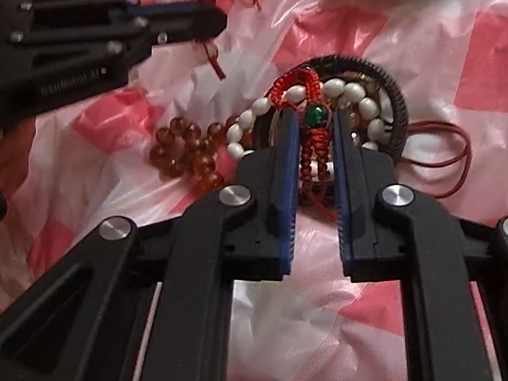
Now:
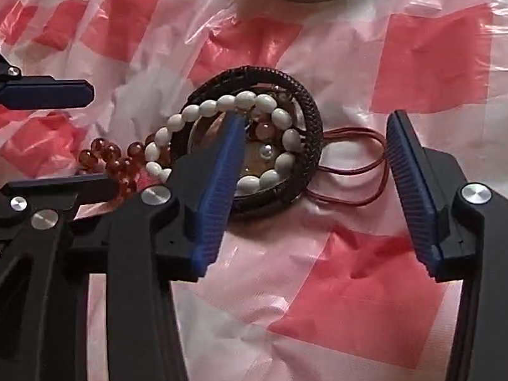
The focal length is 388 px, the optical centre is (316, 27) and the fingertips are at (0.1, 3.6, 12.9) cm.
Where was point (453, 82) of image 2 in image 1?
out of view
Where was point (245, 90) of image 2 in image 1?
[333, 77]
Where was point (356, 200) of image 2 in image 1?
[436, 192]
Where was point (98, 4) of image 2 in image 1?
out of view
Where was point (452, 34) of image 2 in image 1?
out of view
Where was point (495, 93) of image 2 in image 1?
out of view
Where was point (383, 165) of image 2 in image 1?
[464, 161]
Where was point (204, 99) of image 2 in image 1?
[291, 85]
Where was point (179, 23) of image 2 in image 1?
[264, 7]
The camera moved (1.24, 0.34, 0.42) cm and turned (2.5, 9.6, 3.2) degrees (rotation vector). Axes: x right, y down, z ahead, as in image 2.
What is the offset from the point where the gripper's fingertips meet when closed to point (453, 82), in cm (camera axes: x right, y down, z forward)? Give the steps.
Match in image 1: out of view, so can't triangulate
Depth by eye ≈ 16.2 cm
Right of the camera ≈ 6.0 cm
Down from the camera ≈ 2.4 cm
Offset = (right, down, depth) - fingertips = (6.0, 2.4, 16.2) - (0.1, 3.6, 12.9) = (5.9, -1.2, 3.3) cm
Would the fingertips close on that exact spot? no
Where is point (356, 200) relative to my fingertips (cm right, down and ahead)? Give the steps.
Match in image 1: (436, 192)
Lens distortion: too large to triangulate
Depth by eye ≈ 14.4 cm
Right of the camera ≈ 1.6 cm
Down from the camera ≈ 6.9 cm
Offset = (right, down, depth) - fingertips = (1.6, 6.9, 14.4) - (0.1, 3.6, 12.9) = (1.5, 3.3, 1.5) cm
Would the fingertips close on that exact spot? no
